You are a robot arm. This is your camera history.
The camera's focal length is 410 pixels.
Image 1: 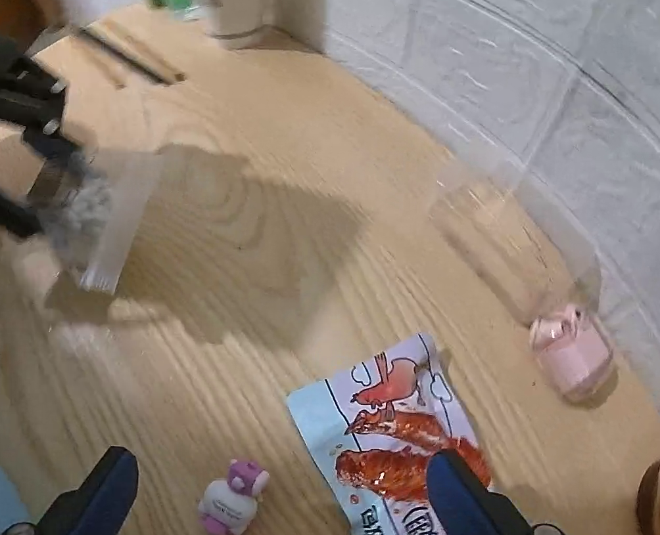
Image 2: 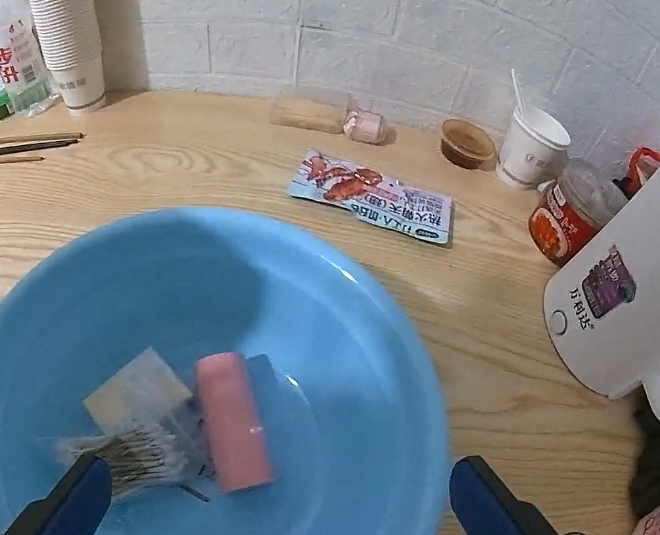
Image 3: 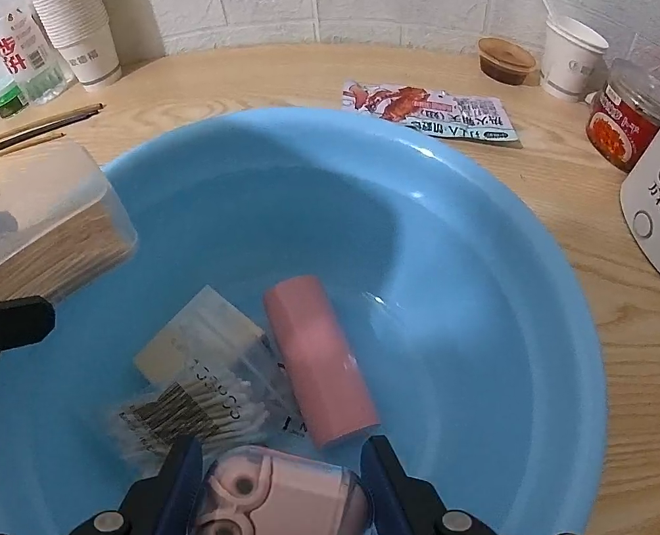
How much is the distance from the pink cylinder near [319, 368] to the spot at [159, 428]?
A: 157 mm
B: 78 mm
B: 78 mm
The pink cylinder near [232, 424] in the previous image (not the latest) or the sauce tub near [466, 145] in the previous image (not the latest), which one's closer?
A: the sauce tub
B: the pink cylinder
B: the pink cylinder
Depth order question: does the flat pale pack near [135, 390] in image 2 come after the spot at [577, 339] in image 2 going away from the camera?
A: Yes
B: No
B: No
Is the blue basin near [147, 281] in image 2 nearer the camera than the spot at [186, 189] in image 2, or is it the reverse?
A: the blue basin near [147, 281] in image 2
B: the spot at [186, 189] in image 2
A: the blue basin near [147, 281] in image 2
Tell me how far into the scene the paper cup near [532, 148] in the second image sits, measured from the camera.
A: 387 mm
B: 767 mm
A: 387 mm
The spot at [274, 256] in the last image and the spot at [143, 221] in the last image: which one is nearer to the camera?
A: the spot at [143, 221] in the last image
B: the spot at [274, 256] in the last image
A: the spot at [143, 221] in the last image
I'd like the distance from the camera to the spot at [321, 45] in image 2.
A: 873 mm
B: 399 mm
B: 399 mm
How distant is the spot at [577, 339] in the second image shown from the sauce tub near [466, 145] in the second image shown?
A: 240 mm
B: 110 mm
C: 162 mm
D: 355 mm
A: 240 mm
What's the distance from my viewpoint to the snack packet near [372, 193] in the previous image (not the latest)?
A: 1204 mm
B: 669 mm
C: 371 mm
C: 371 mm
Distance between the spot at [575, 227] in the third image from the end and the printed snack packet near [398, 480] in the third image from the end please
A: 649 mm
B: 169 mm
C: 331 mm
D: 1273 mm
B: 169 mm
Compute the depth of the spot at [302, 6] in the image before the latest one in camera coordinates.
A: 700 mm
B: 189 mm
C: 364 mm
C: 364 mm
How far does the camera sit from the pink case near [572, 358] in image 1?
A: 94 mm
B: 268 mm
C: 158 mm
C: 158 mm
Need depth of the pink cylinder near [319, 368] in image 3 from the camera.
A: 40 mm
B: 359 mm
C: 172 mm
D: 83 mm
C: 172 mm
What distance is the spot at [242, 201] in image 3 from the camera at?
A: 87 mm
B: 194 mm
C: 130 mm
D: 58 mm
B: 194 mm
